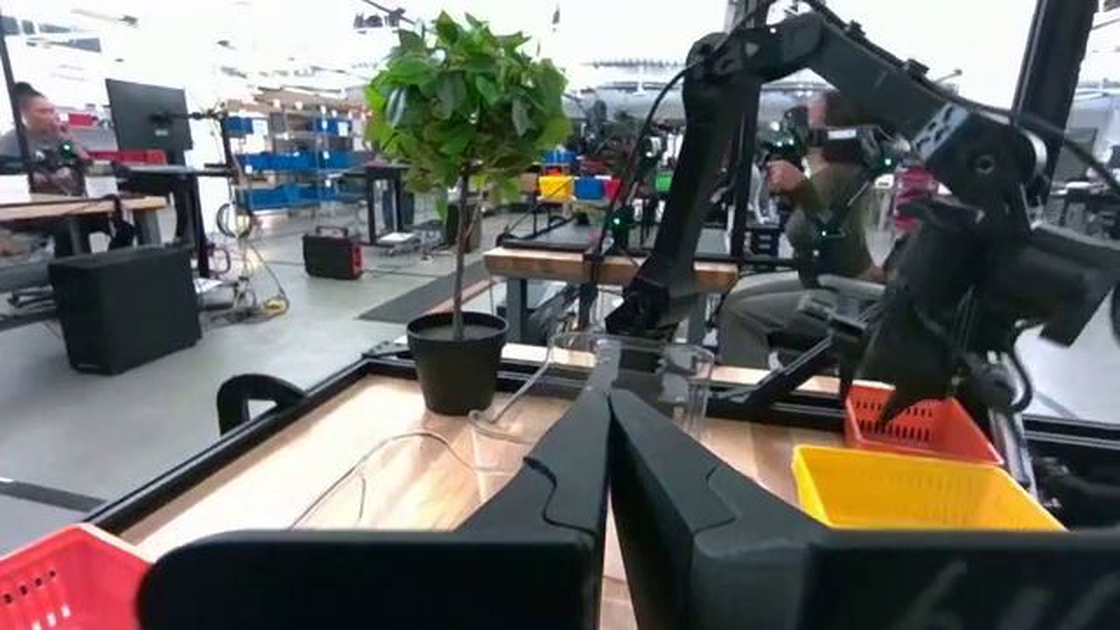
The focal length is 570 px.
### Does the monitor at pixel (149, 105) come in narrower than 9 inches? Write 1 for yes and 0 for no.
0

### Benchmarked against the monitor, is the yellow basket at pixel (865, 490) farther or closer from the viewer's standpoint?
closer

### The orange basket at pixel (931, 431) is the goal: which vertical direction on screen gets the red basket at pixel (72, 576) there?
up

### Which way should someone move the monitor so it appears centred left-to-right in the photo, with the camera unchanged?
right

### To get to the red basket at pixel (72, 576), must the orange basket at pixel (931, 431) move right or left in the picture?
left

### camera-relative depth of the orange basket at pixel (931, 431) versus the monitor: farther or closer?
closer

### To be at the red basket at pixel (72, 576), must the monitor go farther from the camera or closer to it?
closer

